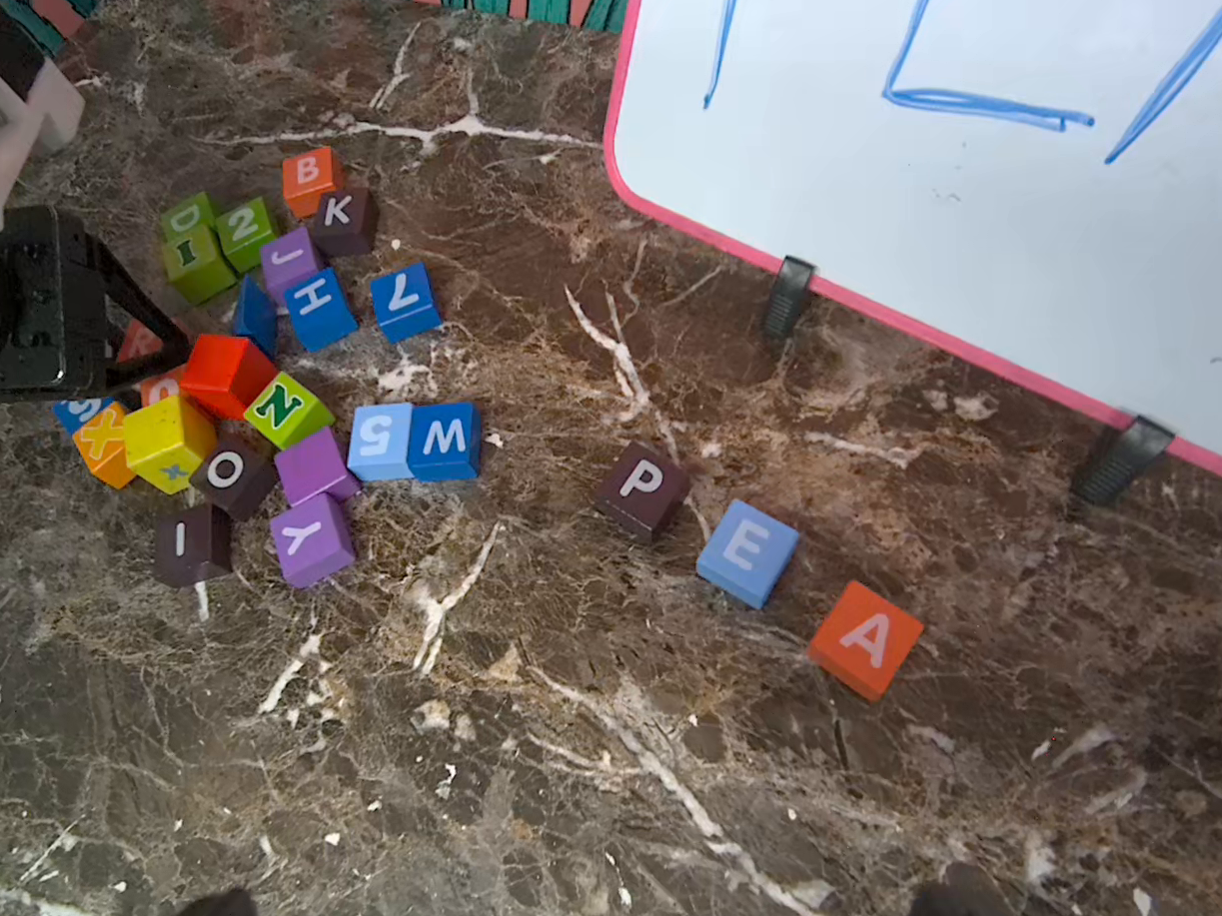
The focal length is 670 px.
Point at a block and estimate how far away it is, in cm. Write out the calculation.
Location: (864, 638)
Endpoints: (838, 680), (890, 602)
Size in the image = √((890 − 838)² + (680 − 602)²) = 94 px
Actual size ≈ 3.4 cm
Distance from the camera = focal length × actual size / size in the image = 670 × 3.4 / 94 = 24.2 cm
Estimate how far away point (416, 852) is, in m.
0.265
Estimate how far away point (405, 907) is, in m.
0.259
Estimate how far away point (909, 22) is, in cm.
23.5
